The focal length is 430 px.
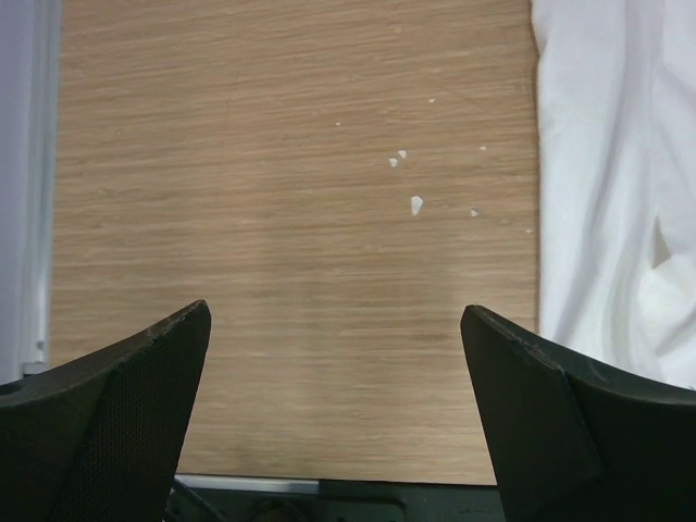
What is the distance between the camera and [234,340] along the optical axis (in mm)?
368

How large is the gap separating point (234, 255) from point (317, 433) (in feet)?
0.546

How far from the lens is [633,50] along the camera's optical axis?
1.101 feet

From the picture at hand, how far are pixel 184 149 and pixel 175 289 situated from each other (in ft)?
0.423

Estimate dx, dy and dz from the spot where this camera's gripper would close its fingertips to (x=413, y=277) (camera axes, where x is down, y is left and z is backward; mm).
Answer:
(-6, -56, -199)

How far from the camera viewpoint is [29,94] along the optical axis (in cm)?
42.7

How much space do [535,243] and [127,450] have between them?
31.7 cm

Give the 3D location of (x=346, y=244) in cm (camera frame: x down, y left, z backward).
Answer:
(-1.6, 0.2, -36.0)

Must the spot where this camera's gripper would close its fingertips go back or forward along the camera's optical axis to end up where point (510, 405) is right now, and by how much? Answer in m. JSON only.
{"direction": "back", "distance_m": 0.037}

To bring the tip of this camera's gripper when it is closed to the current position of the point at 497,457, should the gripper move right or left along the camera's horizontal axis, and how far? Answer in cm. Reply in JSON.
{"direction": "right", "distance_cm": 4.6}

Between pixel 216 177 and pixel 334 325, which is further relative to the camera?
pixel 216 177

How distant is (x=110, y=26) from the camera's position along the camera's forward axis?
1.368 feet

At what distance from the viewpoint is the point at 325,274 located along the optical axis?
0.360 metres

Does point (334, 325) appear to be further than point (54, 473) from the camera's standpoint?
Yes

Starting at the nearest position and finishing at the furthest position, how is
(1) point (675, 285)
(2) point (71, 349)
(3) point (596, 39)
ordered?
(1) point (675, 285) → (3) point (596, 39) → (2) point (71, 349)

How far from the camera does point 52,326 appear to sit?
1.304 ft

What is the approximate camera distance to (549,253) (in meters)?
0.333

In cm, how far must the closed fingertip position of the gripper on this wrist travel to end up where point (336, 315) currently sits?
20.8

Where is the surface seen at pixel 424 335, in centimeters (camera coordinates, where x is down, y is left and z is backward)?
(5.8, -6.1, -34.3)

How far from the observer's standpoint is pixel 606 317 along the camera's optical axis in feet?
1.061

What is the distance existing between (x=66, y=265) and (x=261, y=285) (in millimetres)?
196

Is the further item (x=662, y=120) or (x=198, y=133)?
(x=198, y=133)

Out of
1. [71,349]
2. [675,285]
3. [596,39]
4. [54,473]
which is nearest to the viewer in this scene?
[54,473]

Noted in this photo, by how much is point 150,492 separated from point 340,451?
0.861 feet

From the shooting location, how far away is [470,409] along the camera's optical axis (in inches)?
13.11

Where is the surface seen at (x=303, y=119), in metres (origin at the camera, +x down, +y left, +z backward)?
(-0.127, 0.040, -0.375)

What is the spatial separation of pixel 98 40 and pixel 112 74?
41 millimetres
